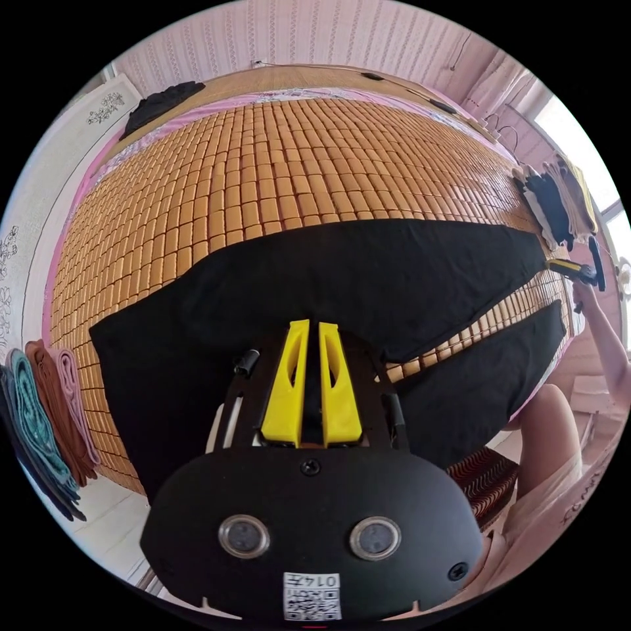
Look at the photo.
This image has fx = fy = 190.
front-most of the point at <455, 269>, the point at <340, 316> = the point at <340, 316>
the point at <431, 313> distance from viewpoint = 22.7 cm
camera depth of the point at <452, 305> = 23.5 cm
camera depth of the point at <442, 409> = 20.9 cm
the point at <214, 185> depth value = 24.2 cm
distance between the point at <455, 269> and the point at <442, 409> = 21.7 cm
the point at <190, 202> camera depth = 23.4 cm
